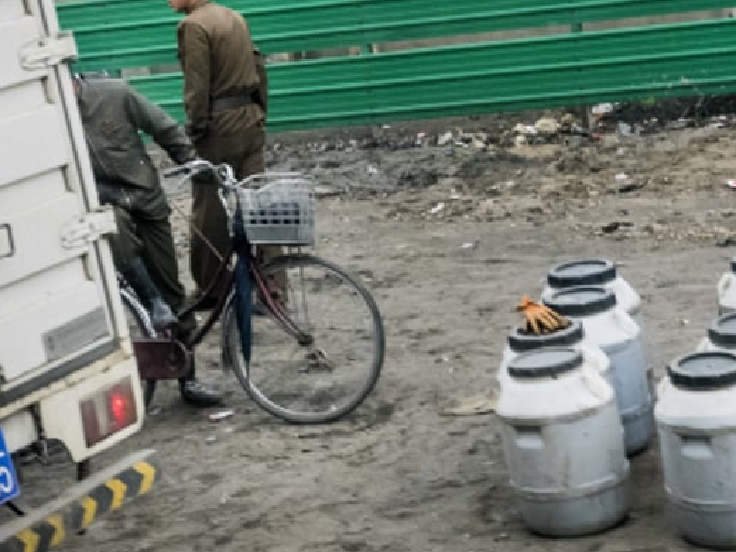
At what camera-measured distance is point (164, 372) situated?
7617 millimetres

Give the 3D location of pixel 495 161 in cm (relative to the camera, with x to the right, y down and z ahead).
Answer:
(101, -91, 1260)

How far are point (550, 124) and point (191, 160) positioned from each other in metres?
6.41

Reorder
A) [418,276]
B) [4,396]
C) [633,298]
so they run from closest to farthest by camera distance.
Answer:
[4,396], [633,298], [418,276]

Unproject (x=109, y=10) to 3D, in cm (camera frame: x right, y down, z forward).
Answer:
(-239, -246, 1464)

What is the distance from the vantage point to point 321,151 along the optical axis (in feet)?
45.5

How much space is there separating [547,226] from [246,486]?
4.43 metres

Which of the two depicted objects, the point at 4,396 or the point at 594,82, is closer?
the point at 4,396

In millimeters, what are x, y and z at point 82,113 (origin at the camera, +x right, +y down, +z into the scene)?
(-1329, -758, 7406)

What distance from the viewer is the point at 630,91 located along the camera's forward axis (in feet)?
42.4

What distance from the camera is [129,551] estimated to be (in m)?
6.43

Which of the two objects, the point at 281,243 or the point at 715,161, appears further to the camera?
the point at 715,161

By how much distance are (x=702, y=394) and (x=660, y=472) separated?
106cm

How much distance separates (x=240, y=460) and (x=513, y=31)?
847 centimetres

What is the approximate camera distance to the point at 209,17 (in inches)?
331

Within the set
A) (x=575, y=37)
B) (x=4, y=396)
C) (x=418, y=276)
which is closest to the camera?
(x=4, y=396)

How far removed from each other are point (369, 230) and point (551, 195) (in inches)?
53.3

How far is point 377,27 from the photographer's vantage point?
44.8 feet

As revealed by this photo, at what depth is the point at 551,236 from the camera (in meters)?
10.5

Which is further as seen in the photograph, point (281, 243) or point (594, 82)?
point (594, 82)

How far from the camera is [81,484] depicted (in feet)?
17.4

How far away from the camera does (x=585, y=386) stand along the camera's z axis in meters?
5.70

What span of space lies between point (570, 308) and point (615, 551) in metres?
1.07
